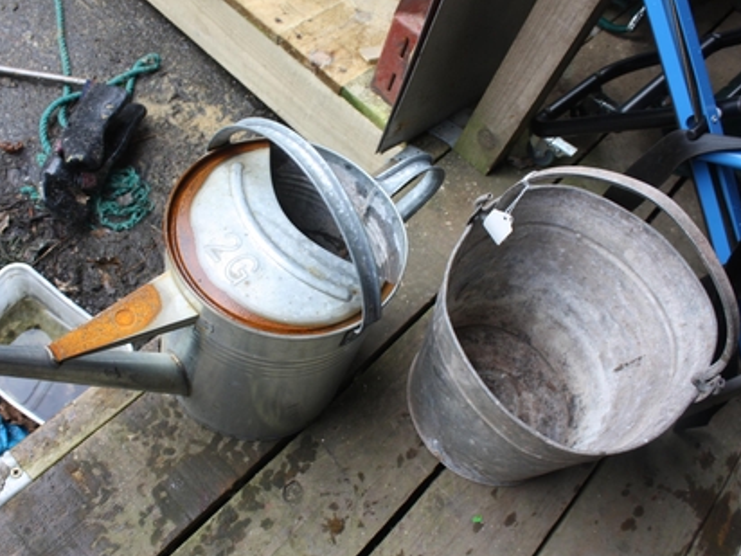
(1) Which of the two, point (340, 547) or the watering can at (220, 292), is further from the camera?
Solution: point (340, 547)
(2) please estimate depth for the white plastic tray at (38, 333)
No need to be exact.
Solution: 130 cm
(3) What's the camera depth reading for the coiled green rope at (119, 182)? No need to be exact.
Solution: 155 cm
